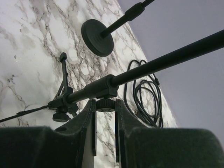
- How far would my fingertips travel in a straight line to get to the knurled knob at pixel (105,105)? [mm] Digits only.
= 18
